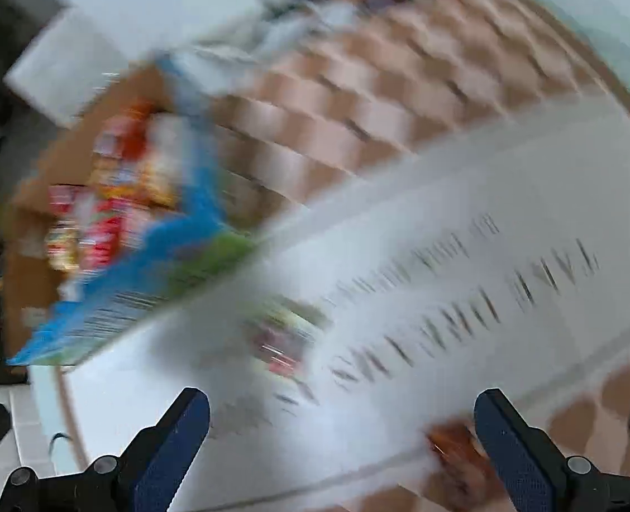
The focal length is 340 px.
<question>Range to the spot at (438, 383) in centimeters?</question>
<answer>27.9 cm.</answer>
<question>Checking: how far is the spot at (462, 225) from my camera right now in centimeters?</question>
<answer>30.8 cm.</answer>
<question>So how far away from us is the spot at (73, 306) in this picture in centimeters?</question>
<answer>28.1 cm.</answer>
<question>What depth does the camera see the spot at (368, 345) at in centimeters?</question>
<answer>30.6 cm.</answer>
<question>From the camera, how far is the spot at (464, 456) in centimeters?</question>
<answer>25.3 cm.</answer>
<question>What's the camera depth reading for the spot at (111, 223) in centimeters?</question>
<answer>39.1 cm.</answer>
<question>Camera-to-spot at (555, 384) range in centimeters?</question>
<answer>24.5 cm.</answer>
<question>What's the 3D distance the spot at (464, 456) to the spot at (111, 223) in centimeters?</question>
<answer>48.0 cm.</answer>
